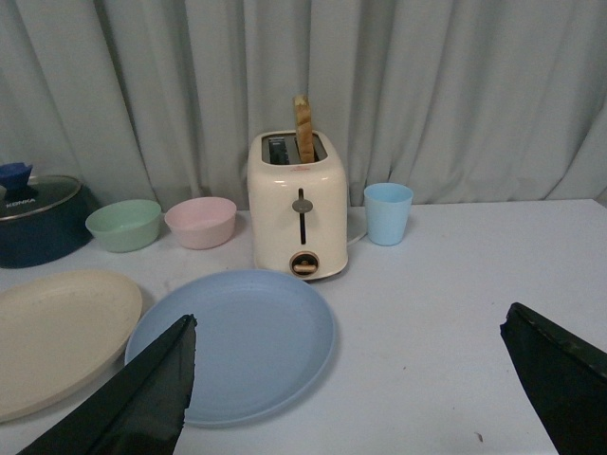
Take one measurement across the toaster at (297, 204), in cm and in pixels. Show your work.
Real size ≈ 12.6 cm
Opposite edges: (250, 205), (346, 204)
Size in pixels = √((346 − 250)² + (205 − 204)²) = 96 px
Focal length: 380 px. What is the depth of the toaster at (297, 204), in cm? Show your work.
Distance = focal length × real size ÷ size in pixels = 380 × 12.6 ÷ 96 = 49.9 cm
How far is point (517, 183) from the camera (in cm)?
70.7
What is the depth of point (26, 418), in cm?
36.4
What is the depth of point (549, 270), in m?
0.551
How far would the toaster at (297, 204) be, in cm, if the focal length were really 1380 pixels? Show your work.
Distance = focal length × real size ÷ size in pixels = 1380 × 12.6 ÷ 96 = 181.1 cm
